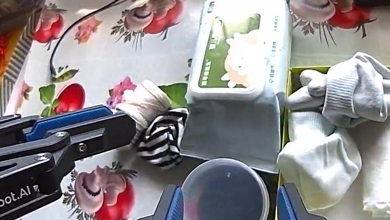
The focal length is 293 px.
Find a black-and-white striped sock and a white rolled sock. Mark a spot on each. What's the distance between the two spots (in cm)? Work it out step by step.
Black-and-white striped sock: pixel (162, 143), depth ≈ 28.8 cm
White rolled sock: pixel (147, 105), depth ≈ 30.1 cm
Difference across the image ≈ 4.3 cm
Depth difference = 30.1 - 28.8 = 1.3 cm
Total distance = sqrt(difference across the image^2 + depth difference^2) = sqrt(4.3^2 + 1.3^2) = 4.5 cm
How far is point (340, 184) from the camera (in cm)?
21.9
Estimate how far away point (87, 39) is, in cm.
42.9
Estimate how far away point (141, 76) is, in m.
0.363
